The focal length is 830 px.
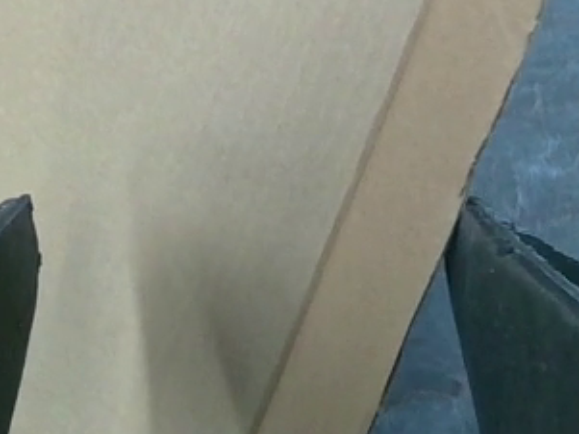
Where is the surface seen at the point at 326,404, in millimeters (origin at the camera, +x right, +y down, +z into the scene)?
(7, 36, 169)

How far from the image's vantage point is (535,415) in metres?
0.109

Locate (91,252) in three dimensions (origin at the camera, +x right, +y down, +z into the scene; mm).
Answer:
(-43, 7, 181)

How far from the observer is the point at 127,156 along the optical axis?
0.179 metres

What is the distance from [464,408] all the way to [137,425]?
0.091 metres

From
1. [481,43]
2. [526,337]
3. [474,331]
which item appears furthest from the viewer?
[481,43]

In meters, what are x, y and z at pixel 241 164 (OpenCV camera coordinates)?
(-0.010, -0.011, 0.173)

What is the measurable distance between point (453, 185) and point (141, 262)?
2.63 inches

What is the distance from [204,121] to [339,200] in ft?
0.109

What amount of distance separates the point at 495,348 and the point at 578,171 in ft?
0.463

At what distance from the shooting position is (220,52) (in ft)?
0.572

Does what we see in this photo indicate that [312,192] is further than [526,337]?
Yes

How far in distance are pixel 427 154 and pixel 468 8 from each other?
0.098 ft

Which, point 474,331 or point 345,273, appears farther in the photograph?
point 345,273

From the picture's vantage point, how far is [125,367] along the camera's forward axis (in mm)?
179

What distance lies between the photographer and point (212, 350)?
0.174 m

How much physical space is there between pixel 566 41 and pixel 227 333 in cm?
16.3

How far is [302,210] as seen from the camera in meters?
0.170

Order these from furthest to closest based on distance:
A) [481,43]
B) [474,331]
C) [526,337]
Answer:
[481,43] > [474,331] > [526,337]

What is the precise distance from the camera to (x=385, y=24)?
16.6cm

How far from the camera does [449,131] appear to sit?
6.37 inches

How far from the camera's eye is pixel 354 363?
16.7cm
